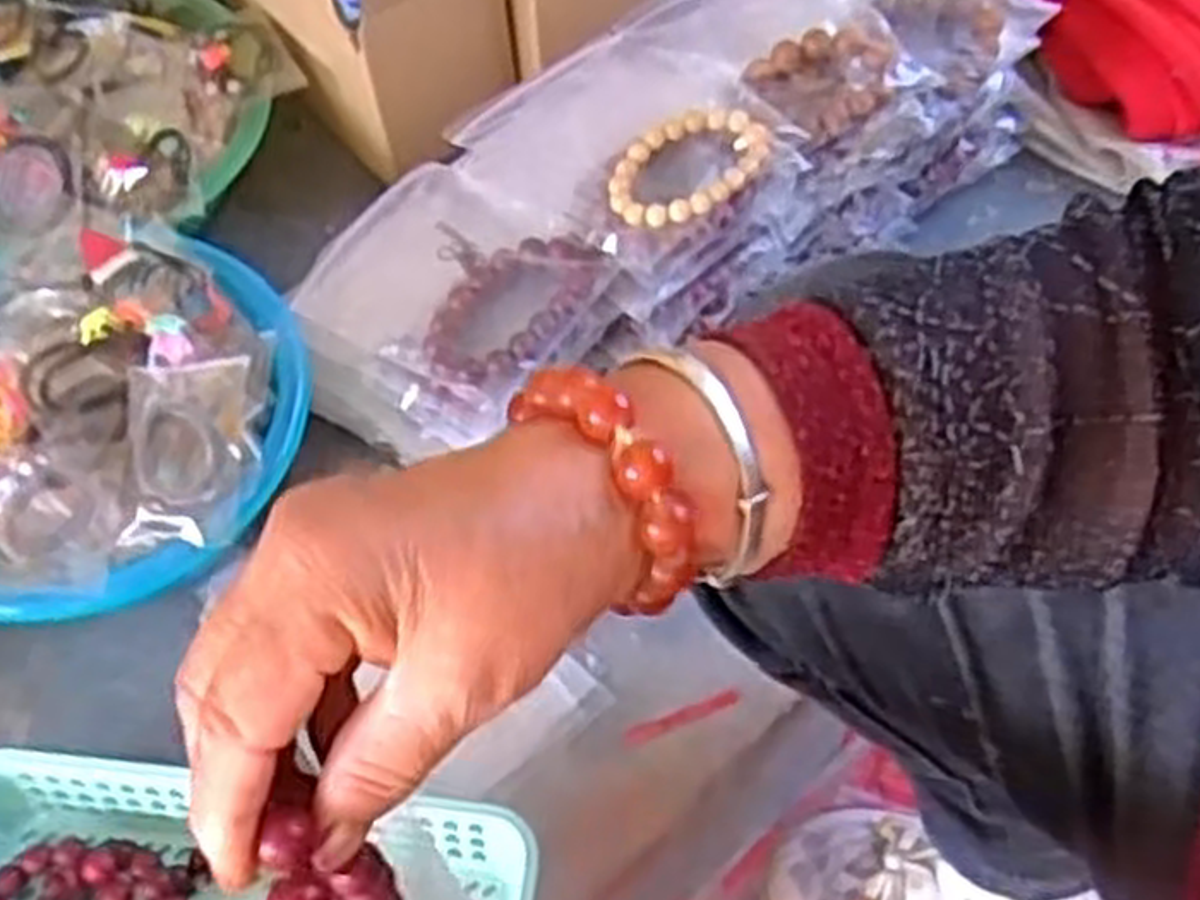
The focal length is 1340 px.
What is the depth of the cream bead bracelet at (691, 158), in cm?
66.9
